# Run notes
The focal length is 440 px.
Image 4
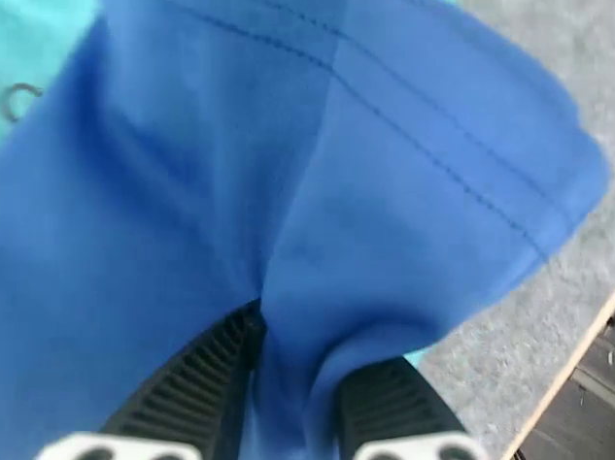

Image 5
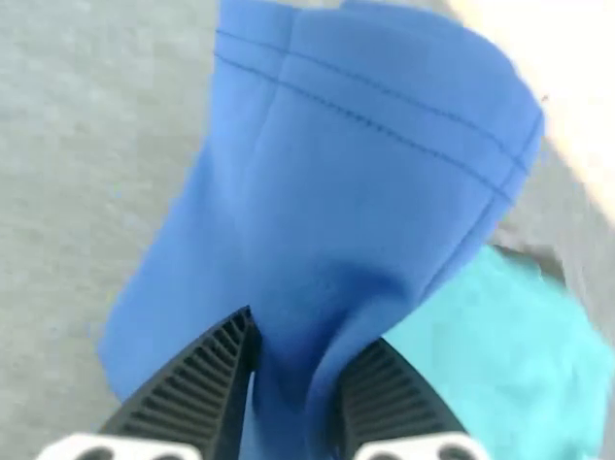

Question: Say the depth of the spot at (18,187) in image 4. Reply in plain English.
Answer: The spot at (18,187) in image 4 sits about 12.6 centimetres away.

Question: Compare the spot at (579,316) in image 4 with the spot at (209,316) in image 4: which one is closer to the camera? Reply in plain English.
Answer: the spot at (209,316) in image 4

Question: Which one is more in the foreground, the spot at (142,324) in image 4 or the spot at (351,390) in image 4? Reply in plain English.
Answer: The spot at (351,390) in image 4 is the nearer one.

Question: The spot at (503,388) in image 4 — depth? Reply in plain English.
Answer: About 19.4 centimetres.

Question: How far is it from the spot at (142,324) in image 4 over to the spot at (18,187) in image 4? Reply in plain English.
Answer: About 5.2 centimetres, straight-line.

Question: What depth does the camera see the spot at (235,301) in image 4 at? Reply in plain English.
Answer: The spot at (235,301) in image 4 sits about 13.6 centimetres away.

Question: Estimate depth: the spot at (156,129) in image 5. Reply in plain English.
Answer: Close to 25.7 centimetres.

